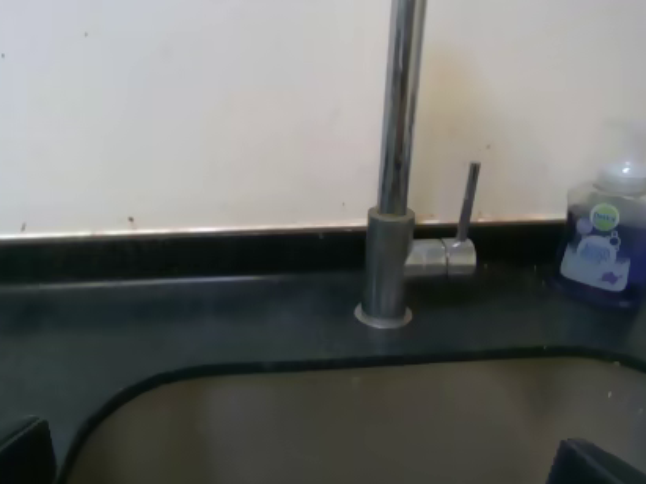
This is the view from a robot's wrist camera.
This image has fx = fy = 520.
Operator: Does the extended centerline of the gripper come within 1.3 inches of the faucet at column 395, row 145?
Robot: No
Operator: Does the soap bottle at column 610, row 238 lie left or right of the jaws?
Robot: right
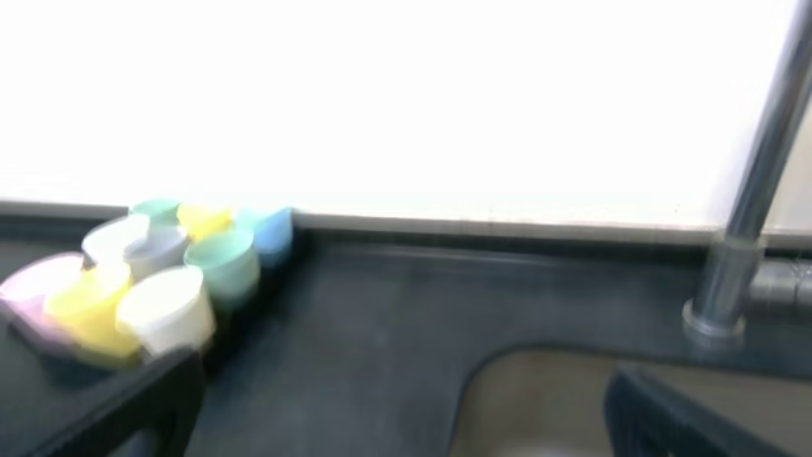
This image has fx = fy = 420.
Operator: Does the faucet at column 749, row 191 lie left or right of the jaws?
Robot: right
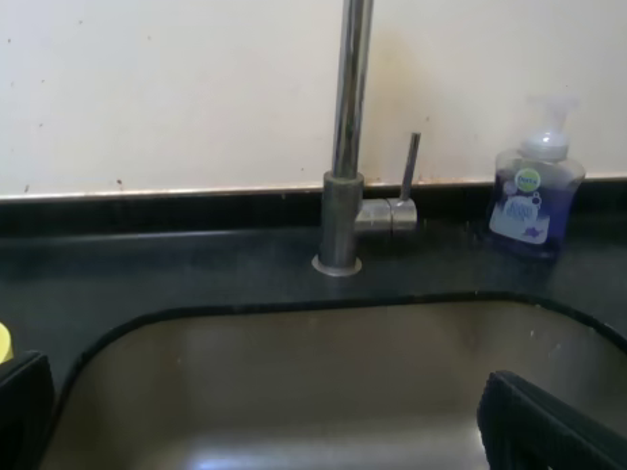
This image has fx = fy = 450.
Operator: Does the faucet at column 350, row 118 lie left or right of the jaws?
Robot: right
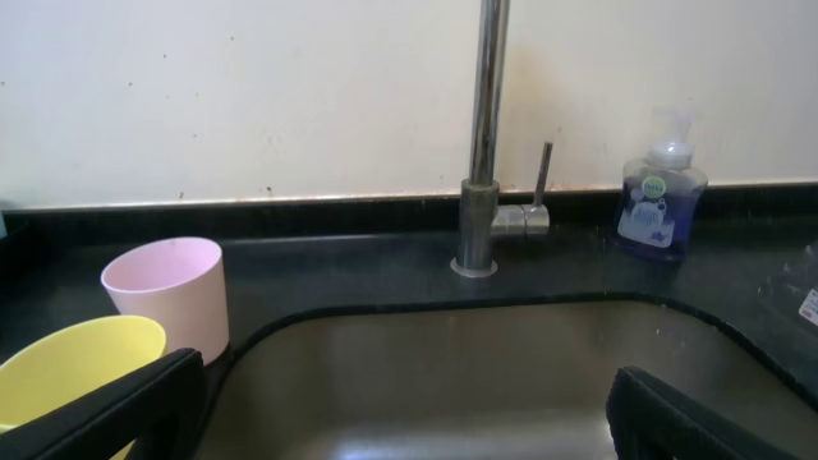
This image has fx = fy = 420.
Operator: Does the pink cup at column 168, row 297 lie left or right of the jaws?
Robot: left
